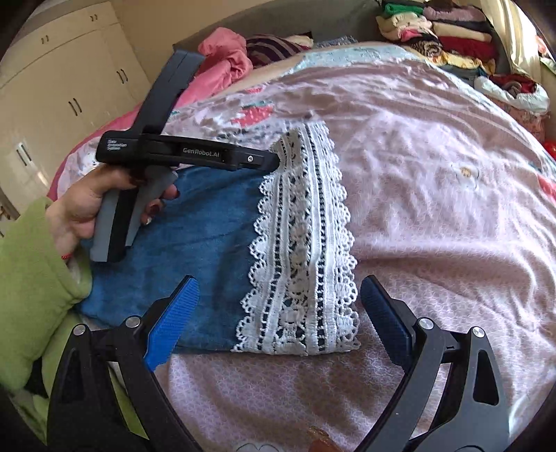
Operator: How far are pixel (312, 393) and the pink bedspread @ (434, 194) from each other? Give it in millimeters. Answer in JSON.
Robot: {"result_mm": 152}
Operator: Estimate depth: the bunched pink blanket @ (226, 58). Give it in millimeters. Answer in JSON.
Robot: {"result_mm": 912}
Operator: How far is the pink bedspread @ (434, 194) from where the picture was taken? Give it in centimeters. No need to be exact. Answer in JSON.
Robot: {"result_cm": 13}
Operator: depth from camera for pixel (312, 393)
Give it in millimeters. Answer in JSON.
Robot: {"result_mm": 85}
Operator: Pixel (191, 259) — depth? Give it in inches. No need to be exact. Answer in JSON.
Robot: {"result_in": 6}
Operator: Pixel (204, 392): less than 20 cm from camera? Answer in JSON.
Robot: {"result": true}
